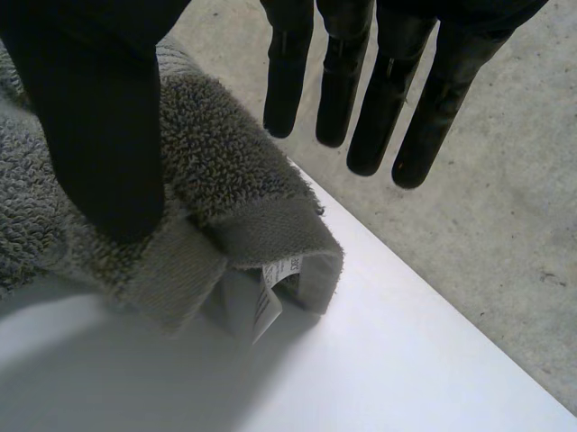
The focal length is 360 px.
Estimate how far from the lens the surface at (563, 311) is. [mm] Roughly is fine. ~424 millimeters
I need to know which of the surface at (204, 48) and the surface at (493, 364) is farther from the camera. the surface at (204, 48)
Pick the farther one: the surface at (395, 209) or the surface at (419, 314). the surface at (395, 209)
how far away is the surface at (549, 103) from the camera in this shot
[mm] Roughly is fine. ~411 millimeters
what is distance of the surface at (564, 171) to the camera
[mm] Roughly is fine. ~411 millimeters
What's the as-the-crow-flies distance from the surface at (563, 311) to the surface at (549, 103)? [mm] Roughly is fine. ~250 millimeters
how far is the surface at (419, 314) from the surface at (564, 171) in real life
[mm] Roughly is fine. ~245 millimeters
